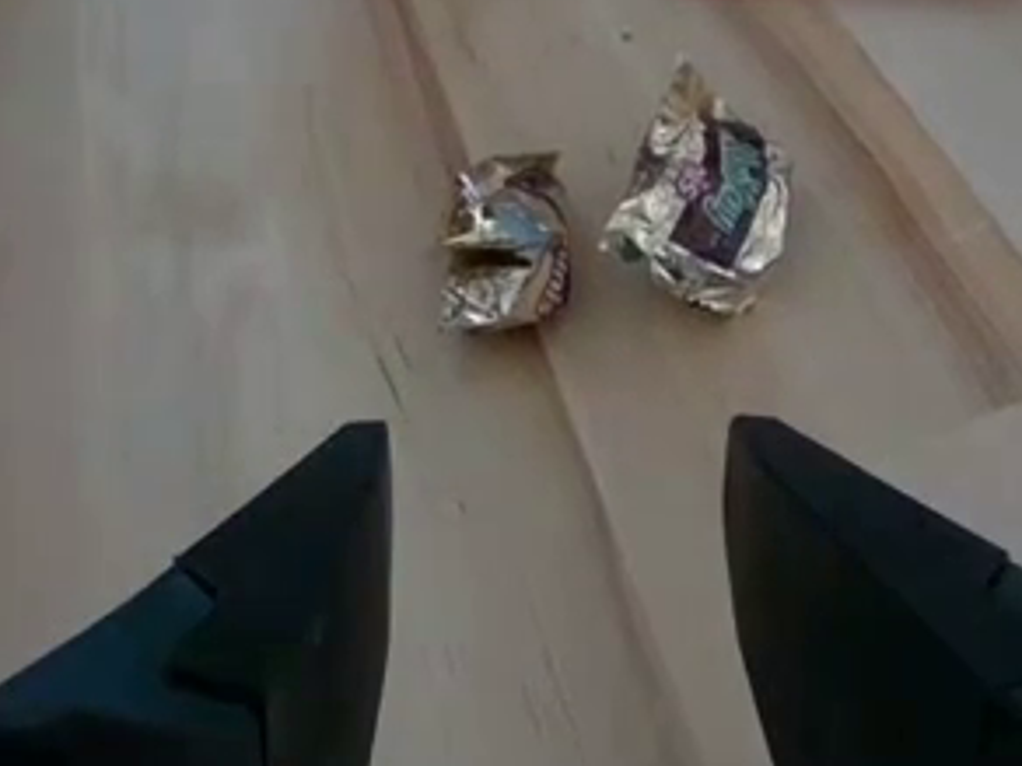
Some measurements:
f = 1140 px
In reality, the gold-and-dark wrapper at x=698, y=225 is 1.2 inches wide.
Relative to the camera, the gold-and-dark wrapper at x=698, y=225 sits at a depth of 8.5 inches.
